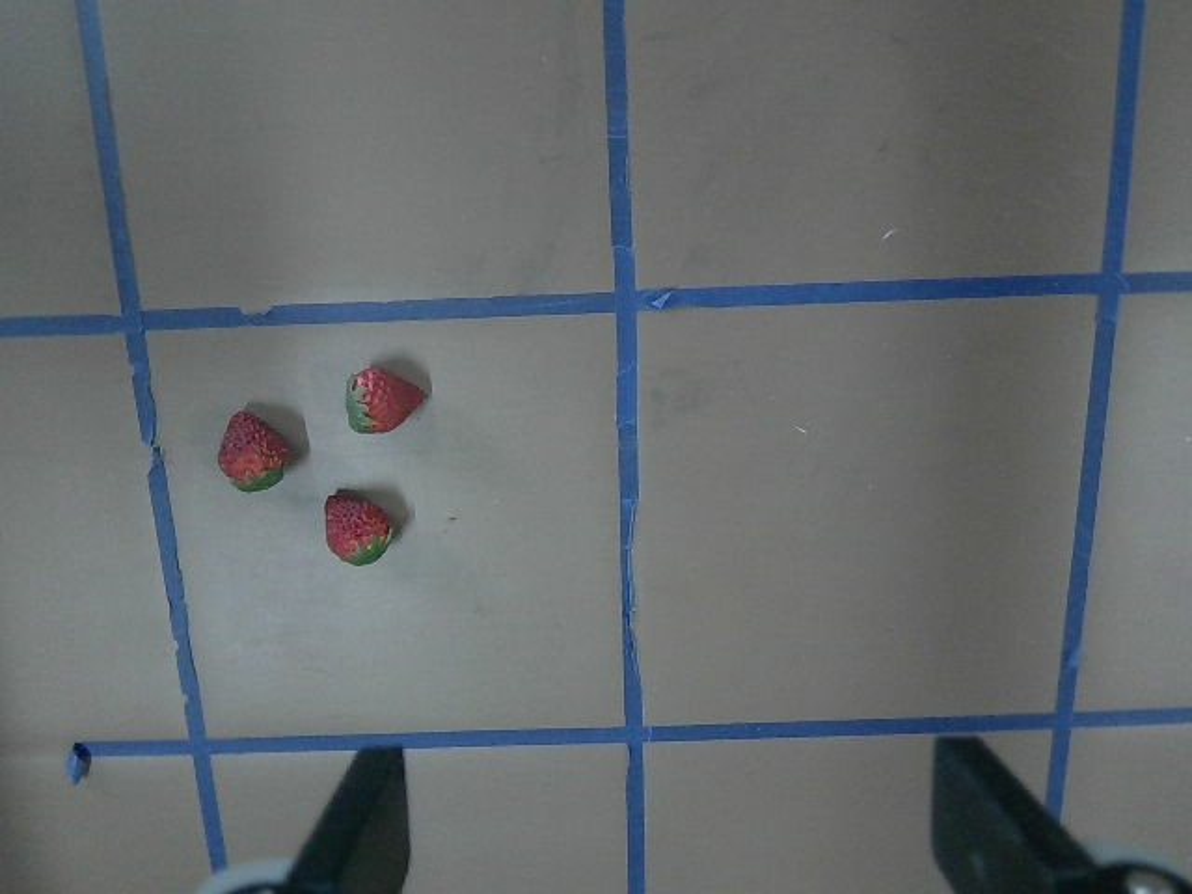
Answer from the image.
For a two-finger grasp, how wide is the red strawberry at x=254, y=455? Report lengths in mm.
33 millimetres

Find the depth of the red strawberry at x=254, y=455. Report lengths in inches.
16.2 inches

